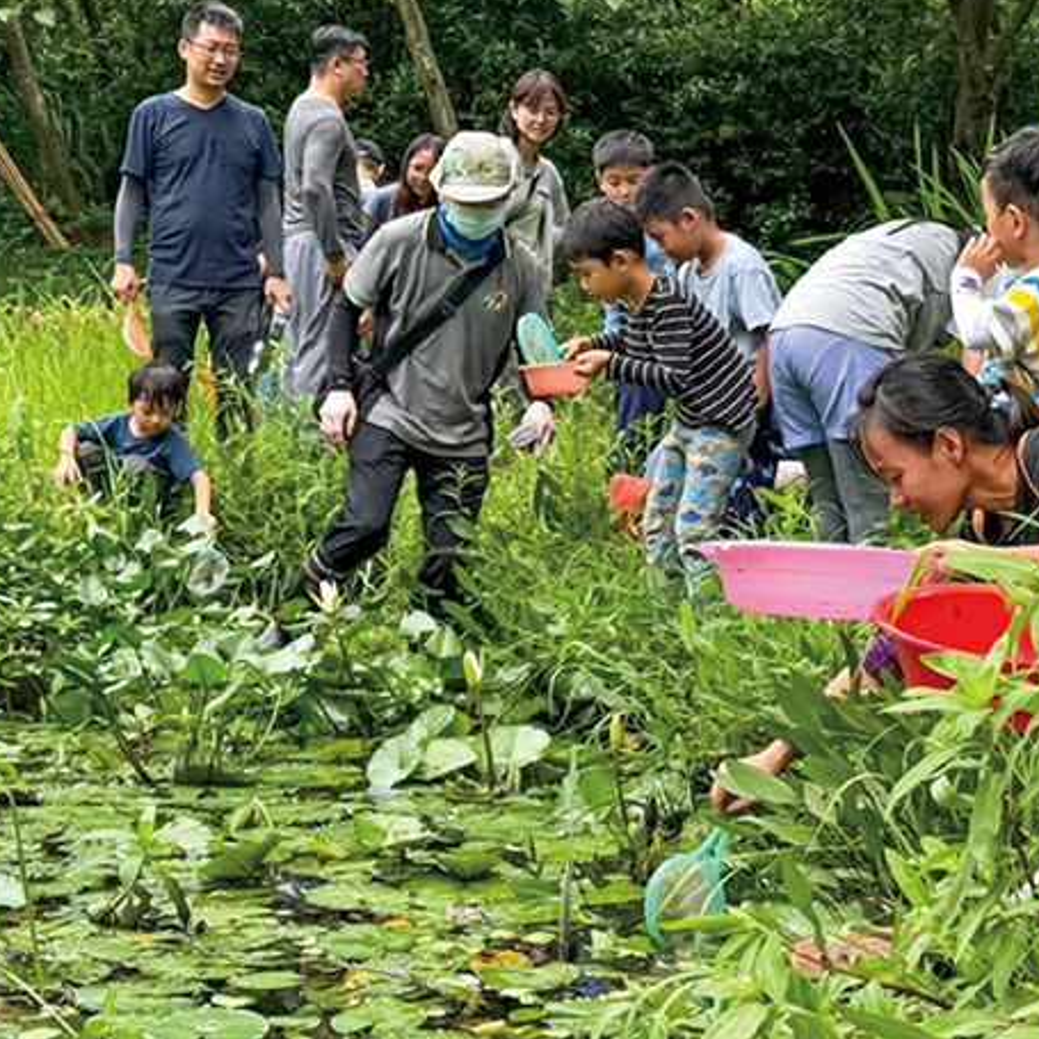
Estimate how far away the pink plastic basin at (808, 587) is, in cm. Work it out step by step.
Edges: (702, 551), (914, 564)
Actual size ≈ 34.5 cm
Size in pixels = sqrt((914 - 702)^2 + (564 - 551)^2) = 212 px
Focal length ≈ 2470 px
Depth = focal length * actual size / size in pixels = 2470 * 34.5 / 212 = 402.0 cm
